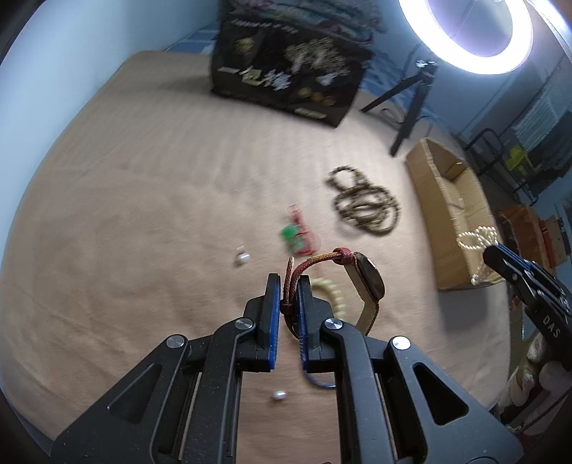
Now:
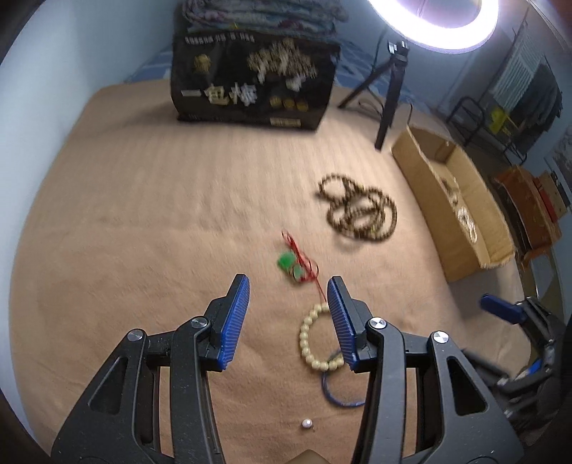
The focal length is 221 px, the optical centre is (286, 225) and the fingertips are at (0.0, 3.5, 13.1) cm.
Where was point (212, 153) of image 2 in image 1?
[238, 127]
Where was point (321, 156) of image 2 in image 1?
[338, 149]
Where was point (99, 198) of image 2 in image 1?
[123, 147]
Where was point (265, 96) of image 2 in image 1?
[295, 86]
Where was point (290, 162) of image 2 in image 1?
[308, 148]
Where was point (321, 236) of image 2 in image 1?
[325, 218]
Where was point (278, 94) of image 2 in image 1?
[308, 87]
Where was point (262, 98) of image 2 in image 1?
[293, 87]
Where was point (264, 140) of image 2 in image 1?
[288, 124]
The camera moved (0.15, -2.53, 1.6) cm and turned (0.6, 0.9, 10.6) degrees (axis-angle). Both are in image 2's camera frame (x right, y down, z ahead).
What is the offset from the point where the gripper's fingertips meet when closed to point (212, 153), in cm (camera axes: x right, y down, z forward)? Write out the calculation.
Same point in image 1: (238, 127)
Lens distortion: too large to triangulate
Depth ≈ 26.8 cm
Right of the camera ≈ -9.8 cm
Down from the camera ≈ -9.4 cm
From the fingertips = (right, down, depth) - fingertips = (-9.8, -9.4, 26.8) - (0.0, 3.5, 13.1) = (-9.8, -12.9, 13.7) cm
Between the fingers? no
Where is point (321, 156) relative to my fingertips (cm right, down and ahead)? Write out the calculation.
Same point in image 1: (338, 149)
Lens distortion: too large to triangulate
Depth ≈ 30.5 cm
Right of the camera ≈ 5.1 cm
Down from the camera ≈ -10.0 cm
From the fingertips = (right, down, depth) - fingertips = (5.1, -10.0, 30.5) - (0.0, 3.5, 13.1) = (5.1, -13.5, 17.4) cm
Between the fingers? no
